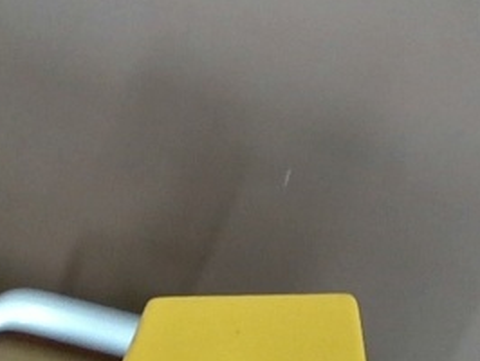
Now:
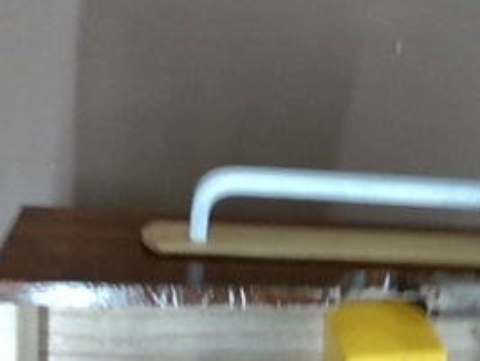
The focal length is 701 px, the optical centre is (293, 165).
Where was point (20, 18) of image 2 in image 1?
out of view
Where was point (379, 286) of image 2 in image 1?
out of view
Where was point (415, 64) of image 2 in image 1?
[302, 197]
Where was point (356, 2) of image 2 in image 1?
[251, 123]
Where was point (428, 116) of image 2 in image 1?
[306, 251]
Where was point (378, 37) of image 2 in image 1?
[267, 162]
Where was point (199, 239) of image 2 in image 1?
out of view
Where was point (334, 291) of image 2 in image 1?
out of view
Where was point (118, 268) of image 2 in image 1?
out of view
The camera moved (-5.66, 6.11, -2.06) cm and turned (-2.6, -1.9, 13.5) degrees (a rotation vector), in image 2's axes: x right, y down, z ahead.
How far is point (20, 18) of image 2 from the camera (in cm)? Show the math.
In image 1: out of view, so can't triangulate
Estimated depth ≈ 39.8 cm
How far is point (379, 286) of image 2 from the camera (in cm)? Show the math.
In image 1: out of view, so can't triangulate
Estimated depth ≈ 30.1 cm
